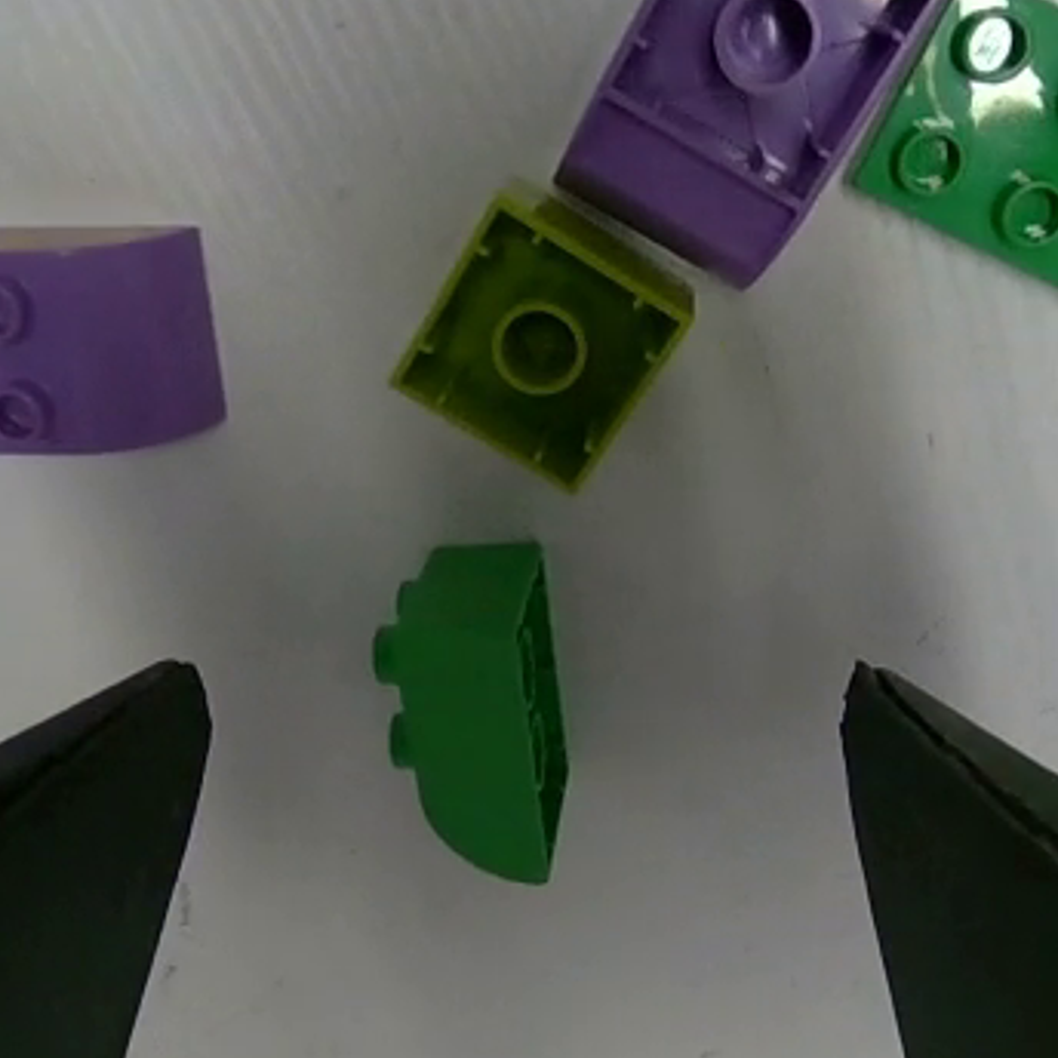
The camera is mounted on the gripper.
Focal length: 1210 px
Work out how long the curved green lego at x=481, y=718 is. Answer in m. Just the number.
0.054

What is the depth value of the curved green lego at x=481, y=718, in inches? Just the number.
7.3

